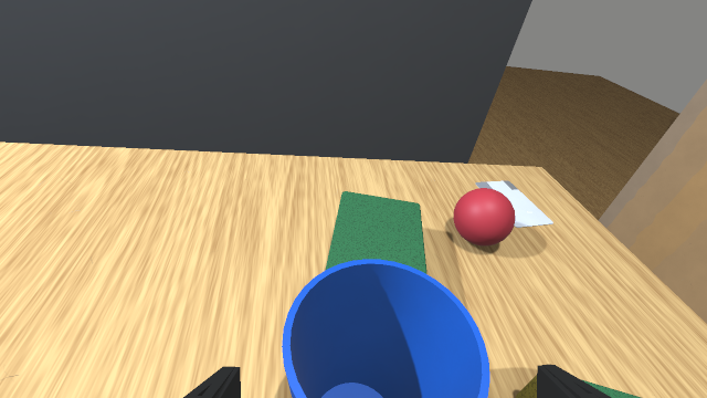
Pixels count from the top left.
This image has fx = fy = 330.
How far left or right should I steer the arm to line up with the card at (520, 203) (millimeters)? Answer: right: 191
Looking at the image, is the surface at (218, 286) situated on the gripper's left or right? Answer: left
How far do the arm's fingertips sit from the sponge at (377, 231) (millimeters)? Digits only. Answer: 166
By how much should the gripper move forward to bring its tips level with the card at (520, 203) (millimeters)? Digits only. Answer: 296
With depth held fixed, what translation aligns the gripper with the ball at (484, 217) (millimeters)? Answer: right: 106 / up: 38
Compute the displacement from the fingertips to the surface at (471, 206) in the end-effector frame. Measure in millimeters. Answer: right: 97 / up: 48 / forward: 200
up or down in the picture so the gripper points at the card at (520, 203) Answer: up
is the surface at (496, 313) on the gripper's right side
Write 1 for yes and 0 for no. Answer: 1
